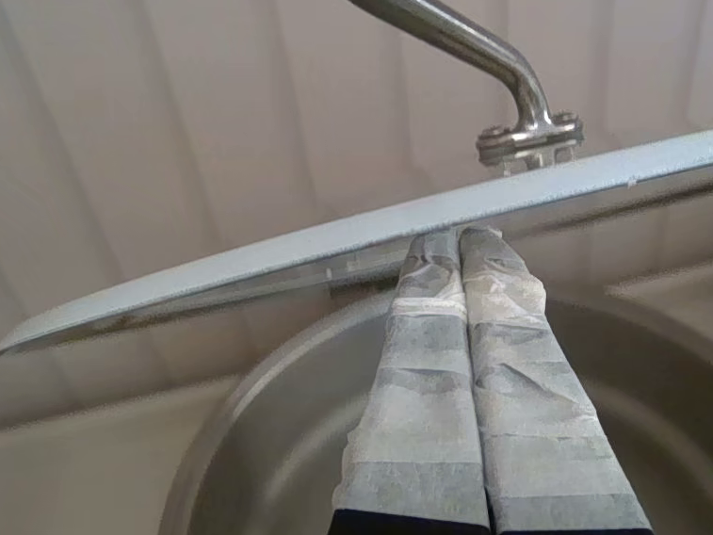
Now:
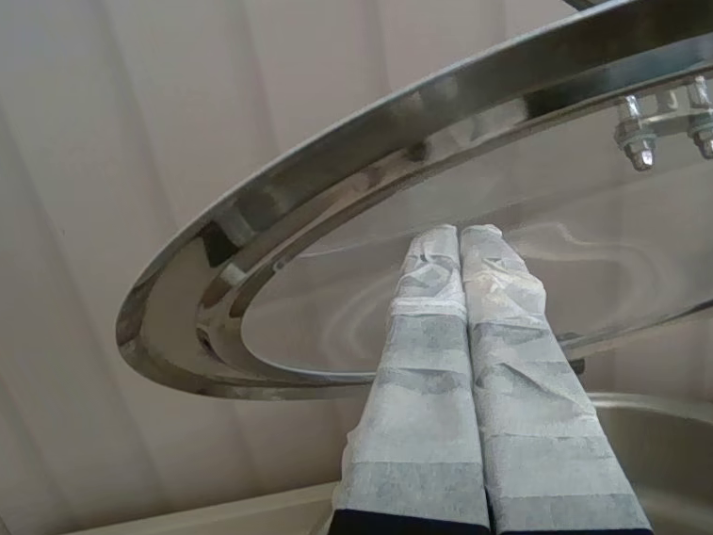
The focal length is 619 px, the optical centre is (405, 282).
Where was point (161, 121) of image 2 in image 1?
[22, 6]
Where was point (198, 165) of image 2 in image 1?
[69, 55]
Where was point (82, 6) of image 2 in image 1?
out of view
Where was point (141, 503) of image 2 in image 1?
[50, 404]
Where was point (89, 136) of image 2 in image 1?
out of view
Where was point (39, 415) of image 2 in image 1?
out of view
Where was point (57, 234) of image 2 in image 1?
out of view
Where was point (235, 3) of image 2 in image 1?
out of view
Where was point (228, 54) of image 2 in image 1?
out of view
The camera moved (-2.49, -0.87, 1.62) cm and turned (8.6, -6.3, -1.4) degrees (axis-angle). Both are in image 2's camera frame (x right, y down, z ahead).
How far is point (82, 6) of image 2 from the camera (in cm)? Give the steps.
In image 1: out of view, so can't triangulate
Depth ≈ 32.7 cm
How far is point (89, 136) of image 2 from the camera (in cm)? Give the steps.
In image 1: out of view, so can't triangulate
Depth ≈ 35.8 cm
